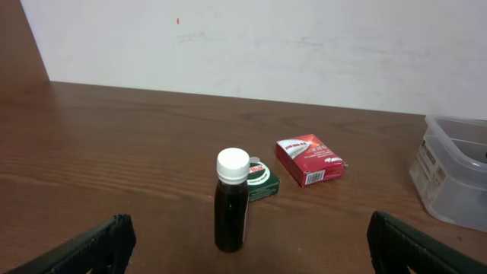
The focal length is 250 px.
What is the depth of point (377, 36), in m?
0.514
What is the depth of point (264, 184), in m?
0.321
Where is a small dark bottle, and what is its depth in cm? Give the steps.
Pixel: (232, 160)
Opposite edges: (214, 199), (247, 200)
Span in pixels = sqrt((247 - 214)**2 + (200 - 199)**2) = 33 px
Actual span ~ 3.0 cm
Depth = focal length * actual span / span in pixels = 250 * 3.0 / 33 = 22.7 cm
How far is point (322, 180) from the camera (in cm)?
36.0
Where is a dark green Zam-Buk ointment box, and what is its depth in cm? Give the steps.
Pixel: (262, 181)
Opposite edges: (262, 162), (264, 196)
Span in pixels = sqrt((264 - 262)**2 + (196 - 162)**2) = 34 px
Actual span ~ 4.7 cm
Depth = focal length * actual span / span in pixels = 250 * 4.7 / 34 = 34.6 cm
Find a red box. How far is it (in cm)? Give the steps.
Pixel: (313, 164)
Opposite edges: (284, 165), (334, 153)
Span in pixels = sqrt((334 - 284)**2 + (165 - 153)**2) = 51 px
Actual span ~ 7.7 cm
Depth = focal length * actual span / span in pixels = 250 * 7.7 / 51 = 37.7 cm
